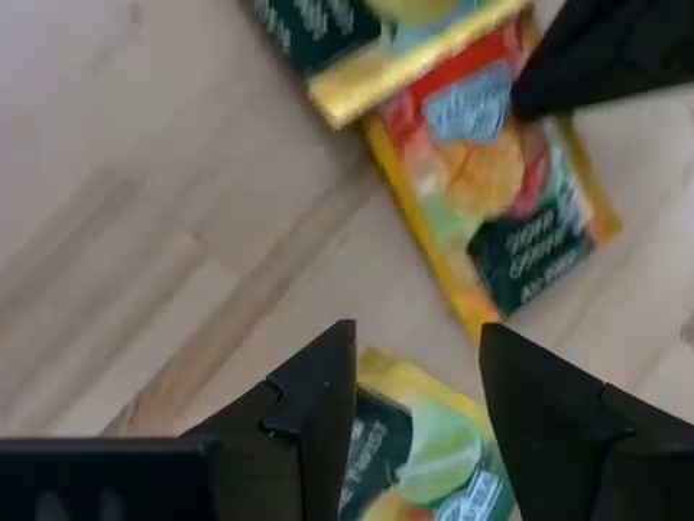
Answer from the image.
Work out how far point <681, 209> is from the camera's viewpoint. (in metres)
It's roughly 0.162 metres from the lens.
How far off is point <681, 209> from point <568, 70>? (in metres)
About 0.085 metres apart.
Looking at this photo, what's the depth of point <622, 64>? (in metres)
Depth: 0.104 metres.
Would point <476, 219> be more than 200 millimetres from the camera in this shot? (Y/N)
N
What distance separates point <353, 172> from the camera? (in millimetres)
125 millimetres.
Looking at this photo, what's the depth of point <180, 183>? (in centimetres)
The camera is 11.3 centimetres from point <180, 183>.
